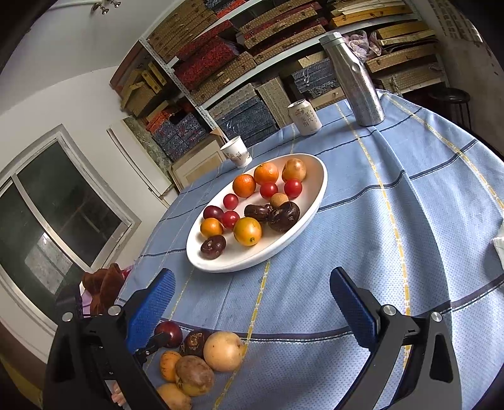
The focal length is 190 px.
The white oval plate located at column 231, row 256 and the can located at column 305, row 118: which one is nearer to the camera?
the white oval plate
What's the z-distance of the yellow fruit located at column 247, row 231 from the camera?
around 9.6 inches
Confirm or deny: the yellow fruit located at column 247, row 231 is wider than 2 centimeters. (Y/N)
Y
